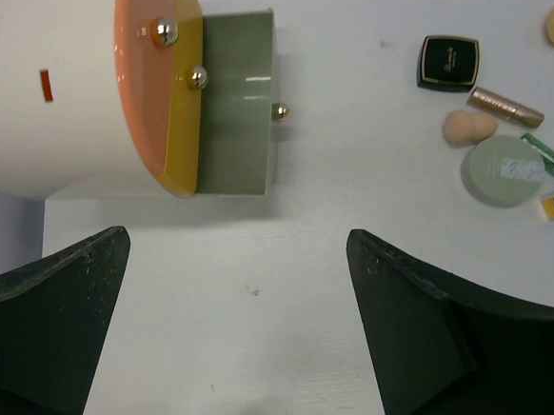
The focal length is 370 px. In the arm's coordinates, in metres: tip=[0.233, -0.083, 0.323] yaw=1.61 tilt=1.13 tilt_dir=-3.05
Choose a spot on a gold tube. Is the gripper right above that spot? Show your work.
Gold tube: pixel (512, 110)
Spot straight below the gripper: (280, 268)
Gap right in the picture ≈ 0.271 m
Gap up in the picture ≈ 0.173 m
Picture right, in the arm's axes = (cos(yaw), sin(yaw)) = (cos(1.61), sin(1.61)) = (-0.039, 0.999)
Picture up, in the arm's axes = (-sin(yaw), cos(yaw)) = (-0.999, -0.039)
Move = gap right × picture right + gap up × picture up = 0.271 × (-0.039, 0.999) + 0.173 × (-0.999, -0.039) = (-0.183, 0.264) m
New position = tip + move = (0.233, -0.083) + (-0.183, 0.264) = (0.050, 0.181) m
Length of the move = √((-0.183)² + 0.264²) = 0.321 m
Lined up (within 0.02 m)? 0.321 ≥ 0.02, so no
